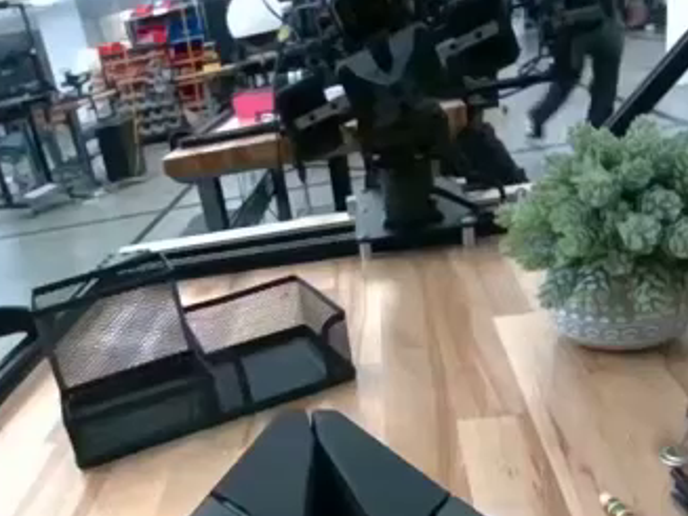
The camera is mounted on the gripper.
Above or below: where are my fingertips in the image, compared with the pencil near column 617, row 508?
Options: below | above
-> above
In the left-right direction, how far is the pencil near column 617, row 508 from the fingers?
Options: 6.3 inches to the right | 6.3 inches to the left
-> 6.3 inches to the right
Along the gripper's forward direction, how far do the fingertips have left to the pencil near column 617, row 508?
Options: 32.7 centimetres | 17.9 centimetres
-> 17.9 centimetres
